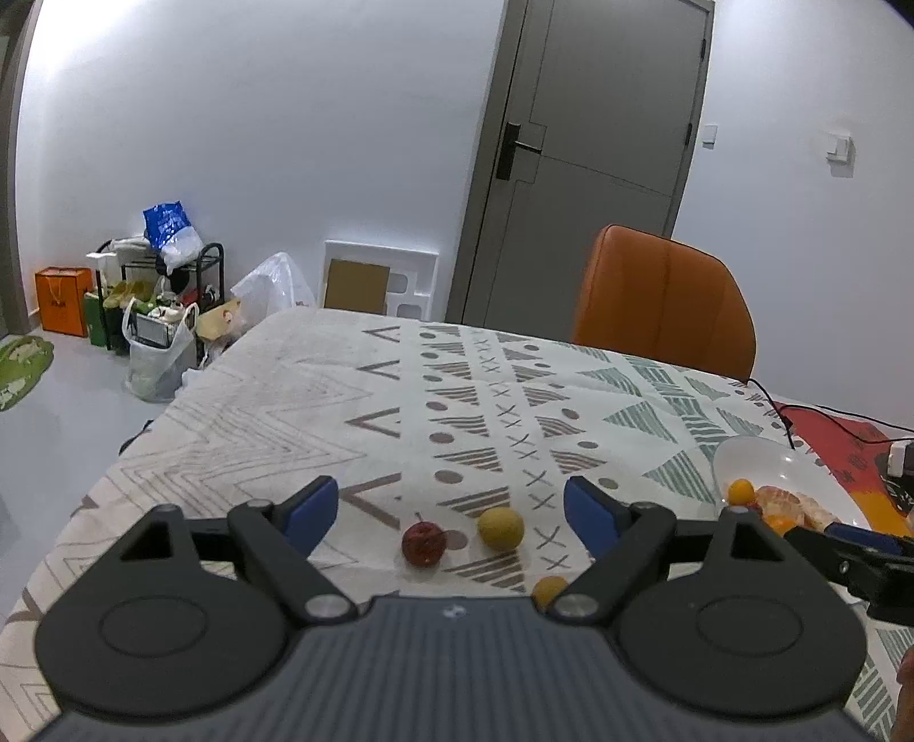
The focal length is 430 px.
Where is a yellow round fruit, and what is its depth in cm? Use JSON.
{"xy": [500, 527], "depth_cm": 23.4}
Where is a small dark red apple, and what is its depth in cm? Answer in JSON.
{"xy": [423, 544], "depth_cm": 21.7}
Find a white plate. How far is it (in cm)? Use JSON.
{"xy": [757, 459], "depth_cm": 32.3}
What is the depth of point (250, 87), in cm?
125.3
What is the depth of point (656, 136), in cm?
139.9
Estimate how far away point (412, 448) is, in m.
0.302
